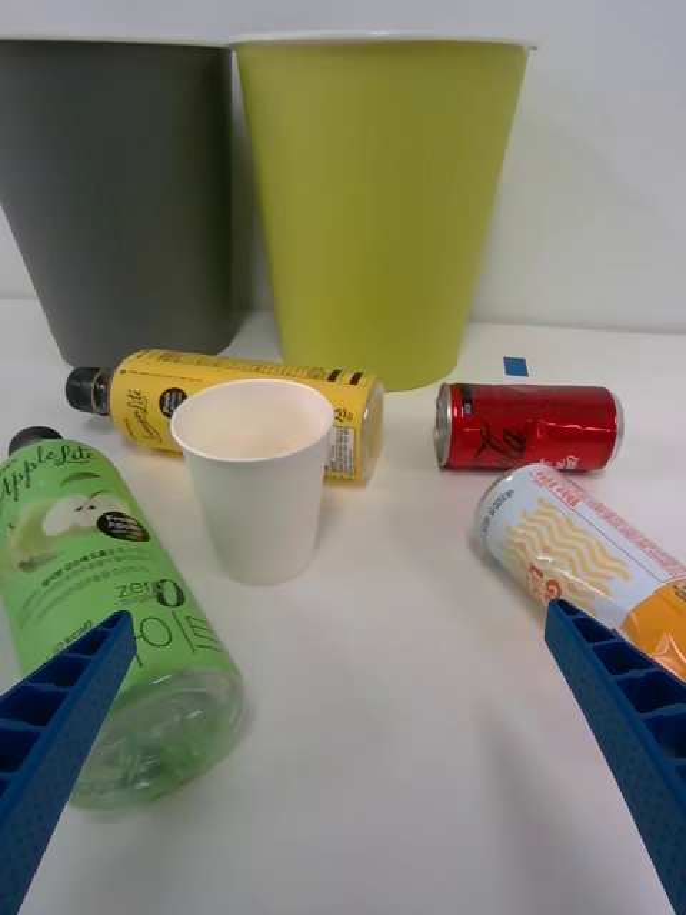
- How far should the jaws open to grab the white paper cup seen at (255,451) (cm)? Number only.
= 6.1
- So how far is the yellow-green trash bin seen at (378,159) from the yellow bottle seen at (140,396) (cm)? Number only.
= 20.5
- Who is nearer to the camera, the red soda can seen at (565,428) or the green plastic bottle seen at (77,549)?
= green plastic bottle
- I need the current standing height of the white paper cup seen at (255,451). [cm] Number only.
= 8.2
